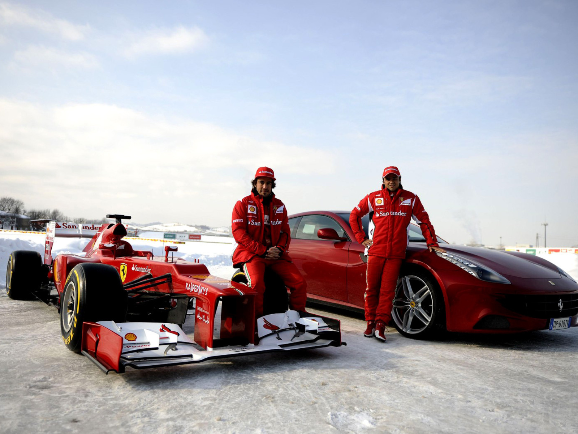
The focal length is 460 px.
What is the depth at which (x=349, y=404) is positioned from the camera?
2789 mm

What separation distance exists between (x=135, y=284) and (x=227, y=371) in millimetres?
1624

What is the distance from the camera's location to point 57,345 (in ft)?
13.5

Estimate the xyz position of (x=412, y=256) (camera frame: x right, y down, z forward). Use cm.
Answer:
(136, 43, 500)

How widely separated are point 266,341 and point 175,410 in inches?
51.9

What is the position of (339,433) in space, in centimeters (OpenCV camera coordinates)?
(26, 112, 237)

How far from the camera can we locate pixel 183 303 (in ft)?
14.2

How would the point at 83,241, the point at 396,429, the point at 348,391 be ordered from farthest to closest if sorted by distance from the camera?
the point at 83,241, the point at 348,391, the point at 396,429

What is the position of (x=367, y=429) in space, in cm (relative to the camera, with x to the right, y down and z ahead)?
(42, 113, 243)

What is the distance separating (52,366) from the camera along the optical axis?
3416 mm

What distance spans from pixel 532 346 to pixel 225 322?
10.2 ft

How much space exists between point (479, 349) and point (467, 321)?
294 mm

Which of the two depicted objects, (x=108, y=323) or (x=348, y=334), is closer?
(x=108, y=323)

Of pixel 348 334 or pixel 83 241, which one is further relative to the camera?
pixel 83 241

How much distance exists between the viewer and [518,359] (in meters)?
4.06

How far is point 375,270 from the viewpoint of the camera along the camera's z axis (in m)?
4.99

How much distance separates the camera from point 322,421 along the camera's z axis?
8.25 ft

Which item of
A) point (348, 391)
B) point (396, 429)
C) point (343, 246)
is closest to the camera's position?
point (396, 429)

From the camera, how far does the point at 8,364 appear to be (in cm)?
342

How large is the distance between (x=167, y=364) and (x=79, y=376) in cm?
67

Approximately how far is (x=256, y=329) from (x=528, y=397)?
208 cm

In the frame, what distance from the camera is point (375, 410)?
2.70m

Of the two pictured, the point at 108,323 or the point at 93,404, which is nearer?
the point at 93,404
